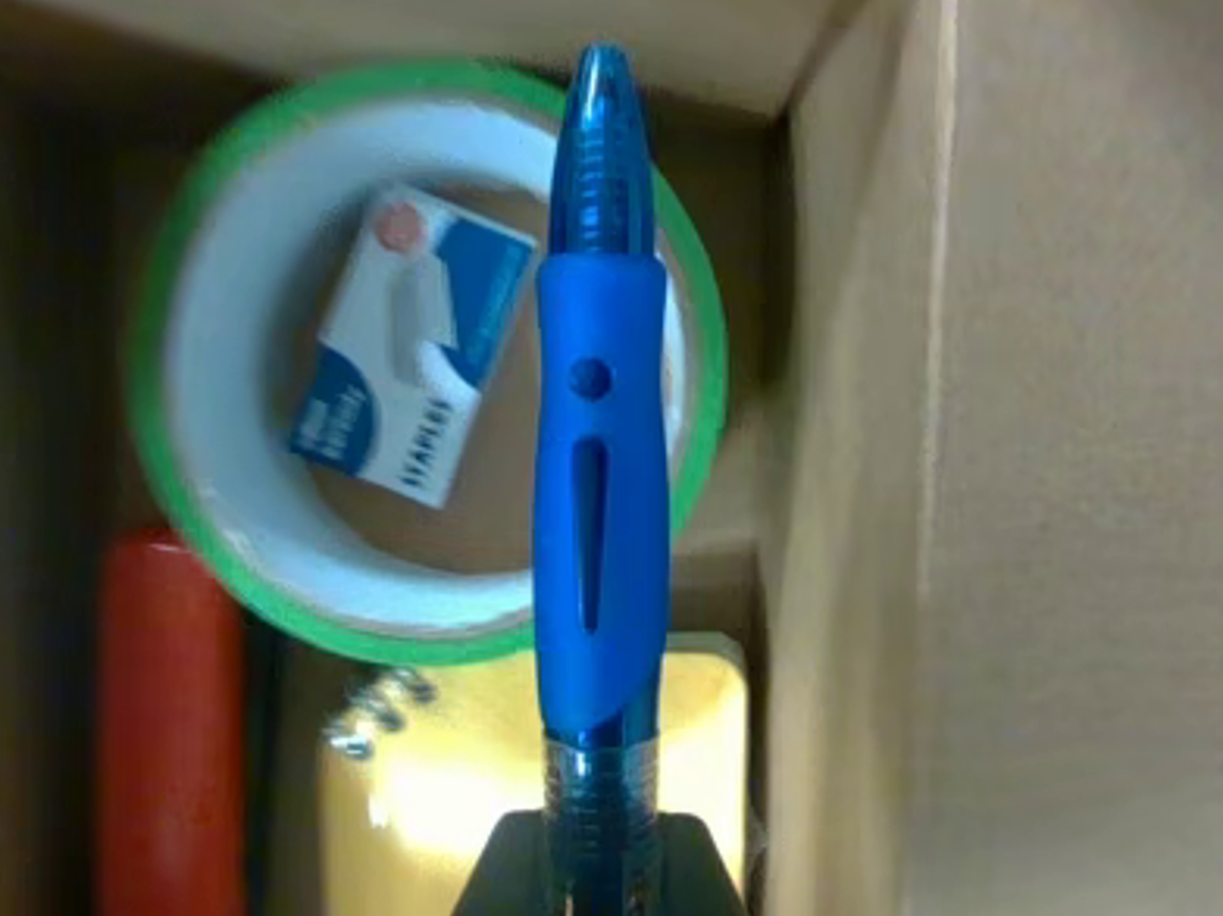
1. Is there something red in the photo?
Yes, at the lower left.
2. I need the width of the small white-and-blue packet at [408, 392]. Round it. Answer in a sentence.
It measures about 3 centimeters.
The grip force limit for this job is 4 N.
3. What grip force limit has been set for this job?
4 N
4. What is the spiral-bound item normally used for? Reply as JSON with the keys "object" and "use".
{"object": "notepad", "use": "writing notes"}
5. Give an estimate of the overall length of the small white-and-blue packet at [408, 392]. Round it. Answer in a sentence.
My estimate is 5 centimeters.
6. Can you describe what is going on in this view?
A gripper is holding a blue pen above a cardboard box. In the box are a roll of green tape with a small staples box in its centre, a yellow spiral-bound notepad and a red object at the left.
